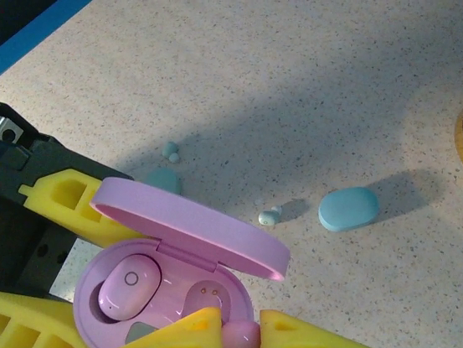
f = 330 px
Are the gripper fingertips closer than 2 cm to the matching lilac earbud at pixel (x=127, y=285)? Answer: Nope
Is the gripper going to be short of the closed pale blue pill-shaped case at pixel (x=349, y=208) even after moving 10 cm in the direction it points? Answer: Yep
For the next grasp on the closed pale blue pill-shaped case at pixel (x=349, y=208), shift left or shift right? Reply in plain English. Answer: To reach the closed pale blue pill-shaped case at pixel (x=349, y=208), the hand has to go right.
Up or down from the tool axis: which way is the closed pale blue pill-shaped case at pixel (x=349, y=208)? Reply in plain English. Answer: In gripper coordinates, pointing straight at the closed pale blue pill-shaped case at pixel (x=349, y=208) requires the gripper to move down.
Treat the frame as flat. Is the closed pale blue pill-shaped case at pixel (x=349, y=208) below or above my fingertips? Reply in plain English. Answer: The closed pale blue pill-shaped case at pixel (x=349, y=208) appears above the fingertips in the frame.
